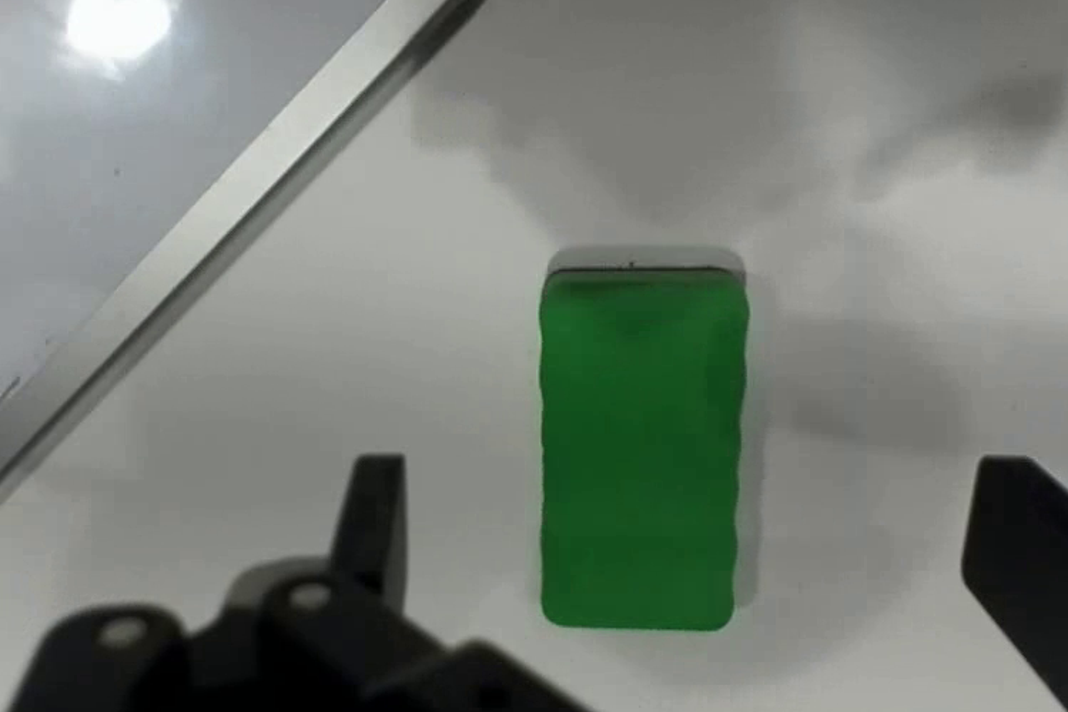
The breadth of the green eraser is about 2.1 inches.
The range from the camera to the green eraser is 11.2 inches.
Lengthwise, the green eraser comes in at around 4.3 inches.
